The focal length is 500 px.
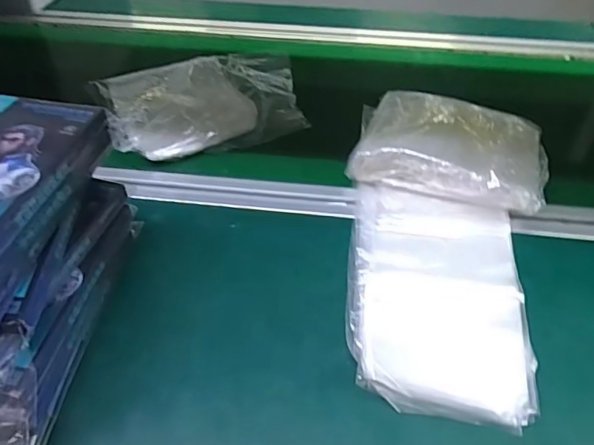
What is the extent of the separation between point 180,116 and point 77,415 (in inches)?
11.40

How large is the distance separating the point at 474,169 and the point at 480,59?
31.4 cm

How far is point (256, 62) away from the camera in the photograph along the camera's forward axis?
593 millimetres

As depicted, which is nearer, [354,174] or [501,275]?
[501,275]

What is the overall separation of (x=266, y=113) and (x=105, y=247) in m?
0.22

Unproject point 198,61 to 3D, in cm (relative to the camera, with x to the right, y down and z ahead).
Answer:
(-11.7, -19.1, 59.9)

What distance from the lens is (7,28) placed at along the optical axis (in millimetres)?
741

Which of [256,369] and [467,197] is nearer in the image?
[256,369]

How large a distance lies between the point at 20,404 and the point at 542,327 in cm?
36.3

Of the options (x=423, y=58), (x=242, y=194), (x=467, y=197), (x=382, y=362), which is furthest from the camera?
(x=423, y=58)

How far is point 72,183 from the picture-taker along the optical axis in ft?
1.10

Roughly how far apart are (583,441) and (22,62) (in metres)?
0.84

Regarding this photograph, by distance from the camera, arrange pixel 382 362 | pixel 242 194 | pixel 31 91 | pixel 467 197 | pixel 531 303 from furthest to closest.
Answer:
pixel 31 91 > pixel 242 194 > pixel 467 197 > pixel 531 303 > pixel 382 362

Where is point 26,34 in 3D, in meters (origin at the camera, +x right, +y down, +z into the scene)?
(-0.404, -0.281, 0.753)

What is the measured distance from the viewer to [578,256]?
0.44m

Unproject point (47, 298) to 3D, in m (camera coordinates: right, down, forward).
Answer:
(-0.163, 0.049, 0.329)

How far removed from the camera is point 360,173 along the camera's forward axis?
0.49 metres

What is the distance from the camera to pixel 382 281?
1.332ft

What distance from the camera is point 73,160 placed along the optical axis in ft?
1.08

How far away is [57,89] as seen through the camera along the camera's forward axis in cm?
80.0

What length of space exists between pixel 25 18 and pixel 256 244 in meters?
0.56

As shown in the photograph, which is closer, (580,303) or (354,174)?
(580,303)

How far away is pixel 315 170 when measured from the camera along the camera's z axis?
60.9 cm
